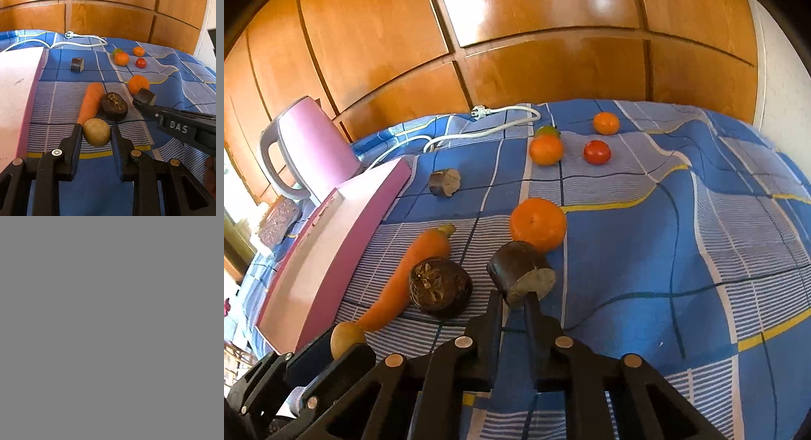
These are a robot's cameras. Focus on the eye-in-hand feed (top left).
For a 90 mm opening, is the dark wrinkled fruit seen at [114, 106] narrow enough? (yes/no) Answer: yes
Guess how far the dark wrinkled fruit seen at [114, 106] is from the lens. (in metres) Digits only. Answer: 0.172
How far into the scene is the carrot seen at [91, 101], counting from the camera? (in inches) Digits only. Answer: 7.0
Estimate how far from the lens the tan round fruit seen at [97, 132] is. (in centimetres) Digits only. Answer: 10.9
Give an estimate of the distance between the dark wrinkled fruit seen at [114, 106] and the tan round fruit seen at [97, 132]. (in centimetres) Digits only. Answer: 6.8
